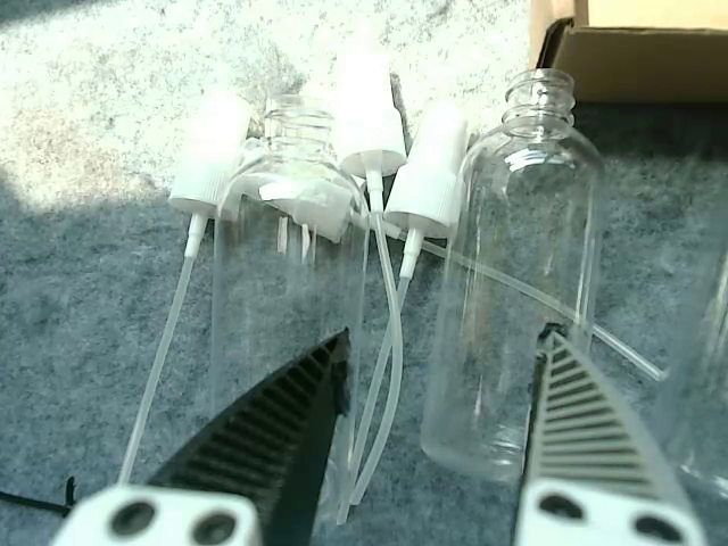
> depth of pixel (679, 208)
Reply in plain English.
The depth at pixel (679, 208) is 0.163 m.
> Less than 0.07 m from the camera: is that where pixel (476, 309) is? (Y/N)
N
> Figure out whether pixel (476, 92) or pixel (16, 147) is nearer the camera. Reply in plain English.
Between pixel (16, 147) and pixel (476, 92), the lens is nearest to pixel (476, 92).
> Camera-to-pixel (36, 363) range? Reply in plain English.
Pixel (36, 363) appears at a camera distance of 0.193 m.
> what is distance between pixel (393, 328) and pixel (476, 309)
Reply in plain English.
The real-world distance between pixel (393, 328) and pixel (476, 309) is approximately 0.028 m.
> Depth estimate for pixel (234, 373), please. Reply in plain English.
In camera coordinates, pixel (234, 373) has a depth of 0.179 m.
> I want to know how far pixel (393, 328) is from the camera. Reply in plain English.
The estimated depth of pixel (393, 328) from the camera is 0.172 m.
